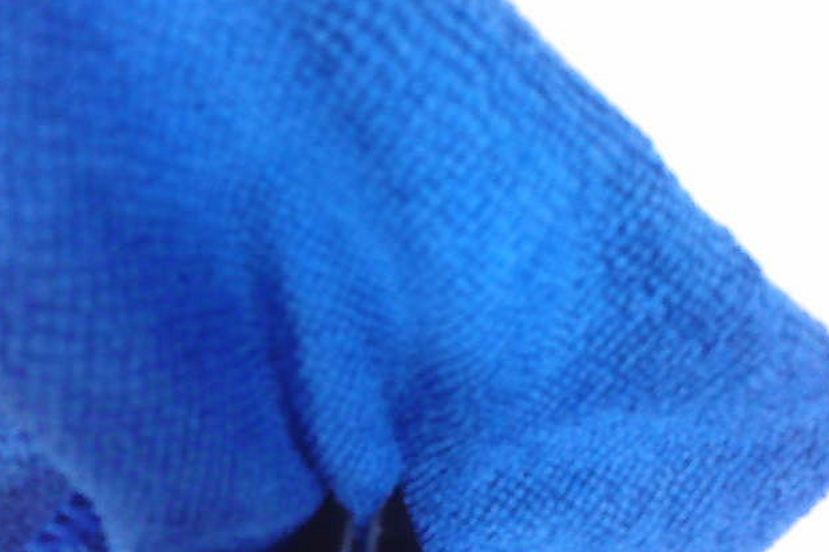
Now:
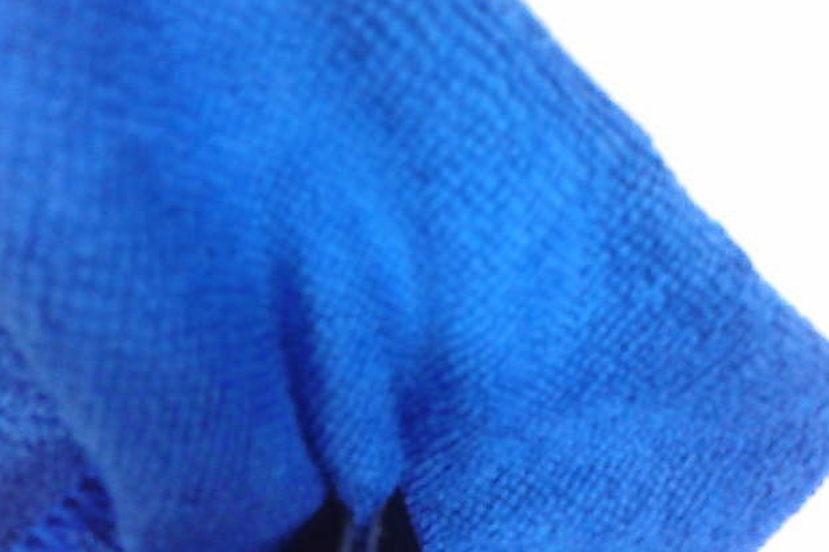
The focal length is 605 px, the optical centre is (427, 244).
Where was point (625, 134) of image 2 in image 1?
moved
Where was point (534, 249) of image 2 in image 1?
moved
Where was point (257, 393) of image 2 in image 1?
moved
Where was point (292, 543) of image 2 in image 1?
on the gripper
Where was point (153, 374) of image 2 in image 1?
moved
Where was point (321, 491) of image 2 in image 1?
moved
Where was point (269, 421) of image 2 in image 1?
moved
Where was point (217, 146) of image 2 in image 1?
moved
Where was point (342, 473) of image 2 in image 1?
moved
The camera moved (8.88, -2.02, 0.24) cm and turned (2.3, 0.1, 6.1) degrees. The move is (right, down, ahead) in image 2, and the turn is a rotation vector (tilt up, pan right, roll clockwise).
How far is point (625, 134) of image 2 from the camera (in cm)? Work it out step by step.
In image 1: it moved, so can't triangulate
Depth ≈ 8.6 cm
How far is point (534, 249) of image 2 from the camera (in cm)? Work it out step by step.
In image 1: it moved, so can't triangulate
Depth ≈ 8.3 cm
